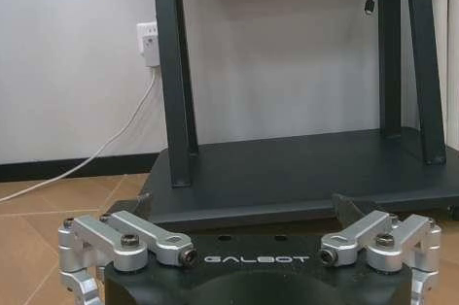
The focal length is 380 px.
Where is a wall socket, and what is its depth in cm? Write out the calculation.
Position in the image: (146, 29)
Edges: (146, 23), (149, 66)
Apparent span = sqrt((149 - 146)^2 + (66 - 23)^2) = 43 px
Real span: about 12.2 cm
Distance from the camera = focal length * real span / apparent span = 380 * 12.2 / 43 = 107.8 cm
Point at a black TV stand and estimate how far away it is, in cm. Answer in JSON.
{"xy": [403, 169], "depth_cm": 77.3}
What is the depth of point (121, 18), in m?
1.06
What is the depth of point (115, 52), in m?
1.08
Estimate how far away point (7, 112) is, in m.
1.13
